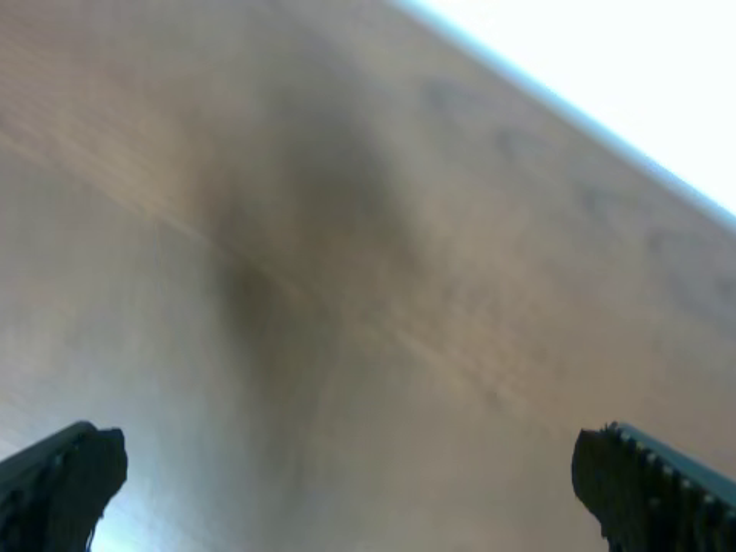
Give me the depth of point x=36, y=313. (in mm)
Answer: 323
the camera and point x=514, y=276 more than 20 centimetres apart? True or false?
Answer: True.
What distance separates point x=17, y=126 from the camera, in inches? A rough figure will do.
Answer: 14
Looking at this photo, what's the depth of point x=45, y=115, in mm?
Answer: 358
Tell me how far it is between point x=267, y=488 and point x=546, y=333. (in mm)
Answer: 281
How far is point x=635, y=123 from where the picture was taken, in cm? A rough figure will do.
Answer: 55
